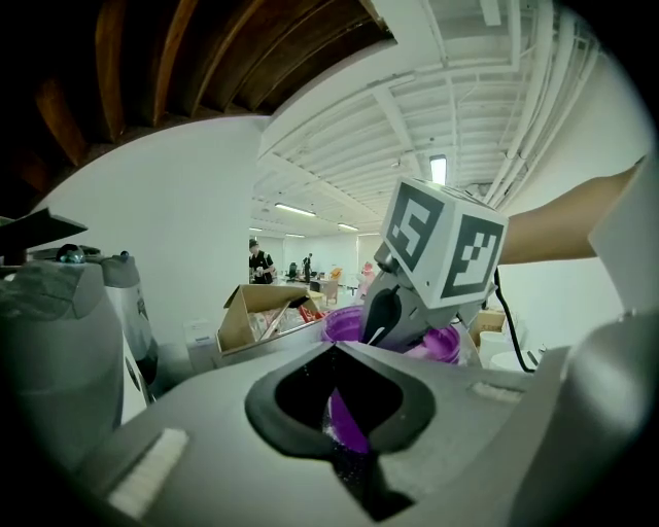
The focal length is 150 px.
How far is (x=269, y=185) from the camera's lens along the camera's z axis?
277.3 cm

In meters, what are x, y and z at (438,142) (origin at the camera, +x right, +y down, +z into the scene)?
(1.285, -1.465, 1.344)

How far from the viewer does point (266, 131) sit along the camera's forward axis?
3.818 feet

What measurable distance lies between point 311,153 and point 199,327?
7.586ft

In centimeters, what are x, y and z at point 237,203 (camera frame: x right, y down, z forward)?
(-75.7, -50.3, 110.8)

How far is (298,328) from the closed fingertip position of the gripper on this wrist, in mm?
435

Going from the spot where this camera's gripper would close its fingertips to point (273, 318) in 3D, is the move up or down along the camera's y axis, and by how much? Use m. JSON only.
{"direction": "down", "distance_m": 0.255}

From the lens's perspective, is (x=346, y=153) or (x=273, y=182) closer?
(x=346, y=153)

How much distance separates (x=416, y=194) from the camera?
3.53 inches

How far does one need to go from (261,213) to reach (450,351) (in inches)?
172.68

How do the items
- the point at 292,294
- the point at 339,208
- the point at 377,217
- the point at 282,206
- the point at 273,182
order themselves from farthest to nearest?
the point at 377,217, the point at 339,208, the point at 282,206, the point at 273,182, the point at 292,294

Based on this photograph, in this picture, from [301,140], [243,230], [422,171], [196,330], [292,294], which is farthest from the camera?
[422,171]

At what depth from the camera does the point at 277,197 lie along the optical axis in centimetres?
330.8

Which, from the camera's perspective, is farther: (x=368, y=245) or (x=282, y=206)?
(x=368, y=245)

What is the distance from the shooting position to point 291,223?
4.59 meters

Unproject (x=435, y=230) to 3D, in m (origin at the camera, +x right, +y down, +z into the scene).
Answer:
(0.058, -0.020, 0.076)

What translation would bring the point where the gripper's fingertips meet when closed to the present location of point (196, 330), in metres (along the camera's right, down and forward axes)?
(-0.725, 0.301, 0.531)

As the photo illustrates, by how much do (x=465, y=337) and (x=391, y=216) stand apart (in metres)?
0.56

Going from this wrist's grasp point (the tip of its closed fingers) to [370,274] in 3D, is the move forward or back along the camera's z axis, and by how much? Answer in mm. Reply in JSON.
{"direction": "forward", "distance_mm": 382}

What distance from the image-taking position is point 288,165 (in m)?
2.07

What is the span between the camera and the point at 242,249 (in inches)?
47.19

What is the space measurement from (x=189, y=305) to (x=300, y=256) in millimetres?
4277

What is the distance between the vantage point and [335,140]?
1.62 meters

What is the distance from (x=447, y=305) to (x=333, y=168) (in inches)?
106.65

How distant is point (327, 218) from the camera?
4.46 meters

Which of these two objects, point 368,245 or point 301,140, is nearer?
point 301,140

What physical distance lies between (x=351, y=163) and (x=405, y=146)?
0.92 m
